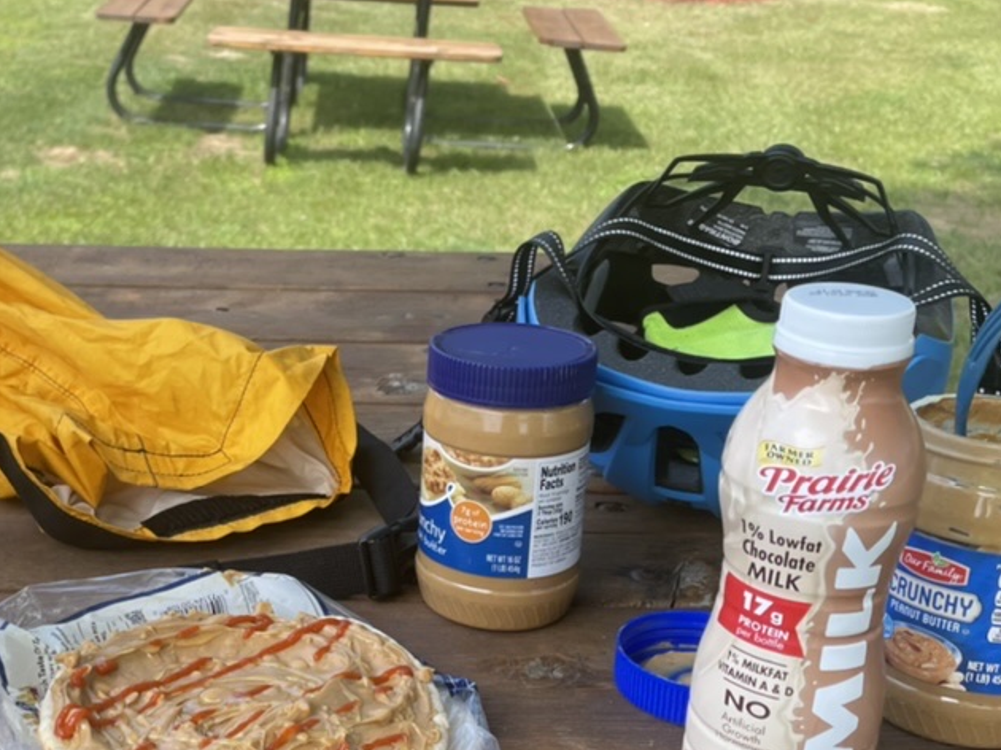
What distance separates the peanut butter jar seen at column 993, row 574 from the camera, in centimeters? Approximately 83.0 cm.
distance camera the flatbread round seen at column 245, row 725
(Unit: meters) Approximately 0.858 m.
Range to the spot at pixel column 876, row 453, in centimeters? Approximately 75.7 cm.
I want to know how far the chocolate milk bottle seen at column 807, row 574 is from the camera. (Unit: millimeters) Approximately 768 mm.
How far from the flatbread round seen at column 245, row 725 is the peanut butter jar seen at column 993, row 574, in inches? Approximately 10.9 in.
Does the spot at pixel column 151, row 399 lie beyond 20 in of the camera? Yes.
